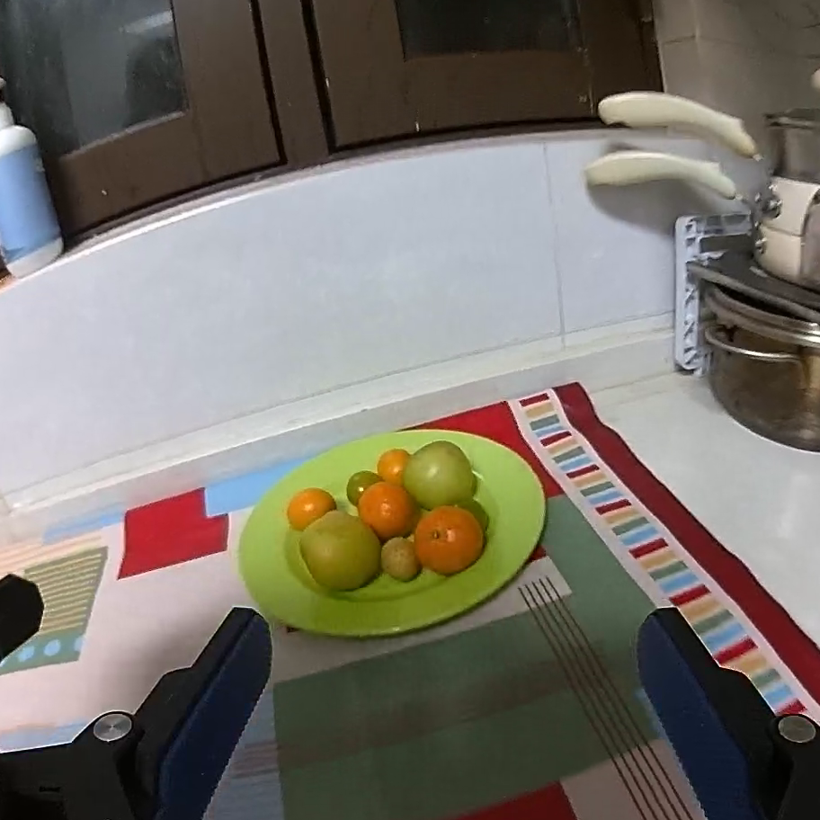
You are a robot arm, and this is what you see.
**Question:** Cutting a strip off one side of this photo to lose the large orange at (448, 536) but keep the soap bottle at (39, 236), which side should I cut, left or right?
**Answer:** right

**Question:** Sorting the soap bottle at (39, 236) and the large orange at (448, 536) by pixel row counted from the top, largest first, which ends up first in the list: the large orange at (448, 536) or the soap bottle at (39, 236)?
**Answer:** the large orange

